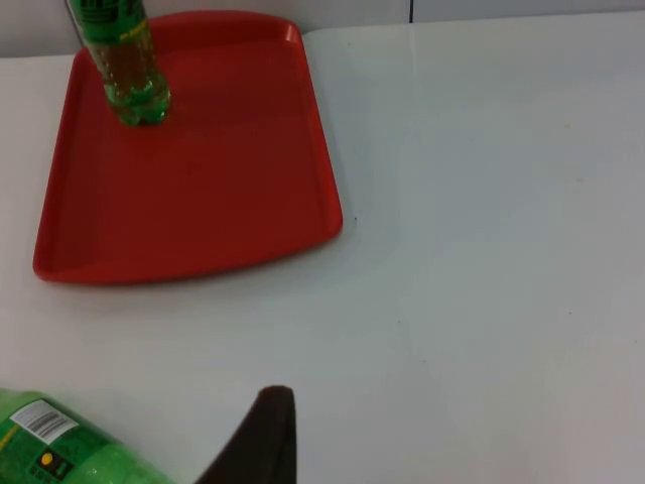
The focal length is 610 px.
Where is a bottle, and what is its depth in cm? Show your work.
Position in the image: (113, 25)
Edge pixels: (96, 66), (153, 49)
Size in the image = sqrt((153 - 96)**2 + (66 - 49)**2) = 59 px
Physical size ~ 5.5 cm
Distance from the camera = focal length * physical size / size in the image = 610 * 5.5 / 59 = 56.9 cm
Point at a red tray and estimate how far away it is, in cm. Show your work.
Position in the image: (225, 187)
Edge pixels: (52, 166), (319, 123)
Size in the image = sqrt((319 - 52)**2 + (166 - 123)**2) = 270 px
Physical size ~ 25.5 cm
Distance from the camera = focal length * physical size / size in the image = 610 * 25.5 / 270 = 57.6 cm
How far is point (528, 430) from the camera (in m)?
0.398
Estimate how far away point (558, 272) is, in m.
0.476
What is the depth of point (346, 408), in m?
0.416
